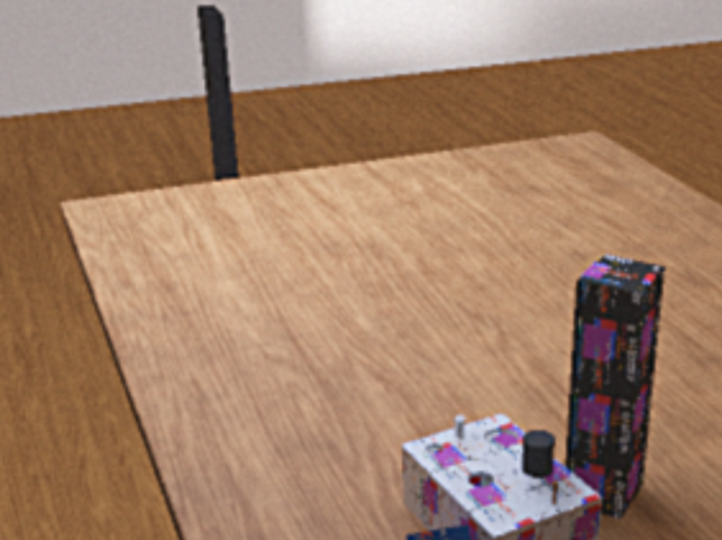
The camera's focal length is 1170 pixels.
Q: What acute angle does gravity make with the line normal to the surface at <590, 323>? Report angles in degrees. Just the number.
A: 90
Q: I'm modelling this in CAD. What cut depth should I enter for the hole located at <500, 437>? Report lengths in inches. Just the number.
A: 0.2
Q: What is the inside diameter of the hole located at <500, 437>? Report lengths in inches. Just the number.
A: 1.3
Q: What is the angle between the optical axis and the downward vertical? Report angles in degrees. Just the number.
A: 66
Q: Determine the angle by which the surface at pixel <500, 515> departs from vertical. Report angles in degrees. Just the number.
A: 90
